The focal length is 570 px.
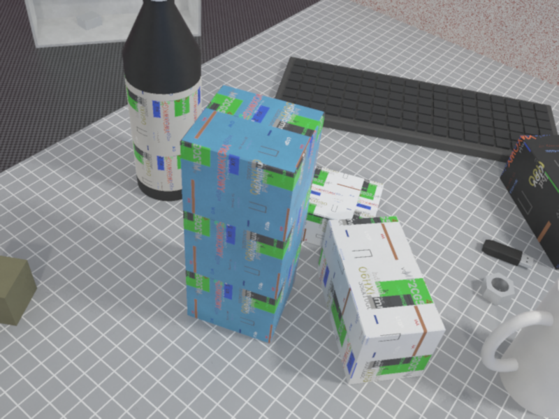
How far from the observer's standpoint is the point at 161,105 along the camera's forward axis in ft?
1.646

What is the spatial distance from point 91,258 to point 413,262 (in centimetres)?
29.1

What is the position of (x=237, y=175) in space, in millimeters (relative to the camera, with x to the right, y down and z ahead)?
(-26, -21, 359)

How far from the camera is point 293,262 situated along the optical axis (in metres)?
0.468

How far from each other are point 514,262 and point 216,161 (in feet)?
1.158

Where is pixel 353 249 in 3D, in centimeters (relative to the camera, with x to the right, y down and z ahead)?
(6.1, 3.3, 46.8)

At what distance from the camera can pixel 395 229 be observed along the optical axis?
48.8 centimetres

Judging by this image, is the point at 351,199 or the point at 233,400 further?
the point at 351,199

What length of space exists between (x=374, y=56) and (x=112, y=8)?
1833mm

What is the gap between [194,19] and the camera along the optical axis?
7.731 ft

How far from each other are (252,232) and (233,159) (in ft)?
0.204

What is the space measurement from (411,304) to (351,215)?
0.127 metres

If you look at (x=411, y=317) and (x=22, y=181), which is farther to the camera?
(x=22, y=181)

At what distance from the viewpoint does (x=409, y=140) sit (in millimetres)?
686

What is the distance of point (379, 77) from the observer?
76.2cm

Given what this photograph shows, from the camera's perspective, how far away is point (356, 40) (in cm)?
86.0

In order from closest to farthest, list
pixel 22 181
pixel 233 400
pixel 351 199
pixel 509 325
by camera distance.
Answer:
1. pixel 509 325
2. pixel 233 400
3. pixel 351 199
4. pixel 22 181

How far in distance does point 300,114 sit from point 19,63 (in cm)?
200.1

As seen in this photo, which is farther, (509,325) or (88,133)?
(88,133)

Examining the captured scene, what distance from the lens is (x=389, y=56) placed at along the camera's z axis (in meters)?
0.837

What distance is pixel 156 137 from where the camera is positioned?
52.7 cm

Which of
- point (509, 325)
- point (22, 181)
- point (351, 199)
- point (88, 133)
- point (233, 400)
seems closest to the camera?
point (509, 325)

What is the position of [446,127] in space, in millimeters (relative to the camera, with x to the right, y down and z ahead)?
(205, -101, 697)
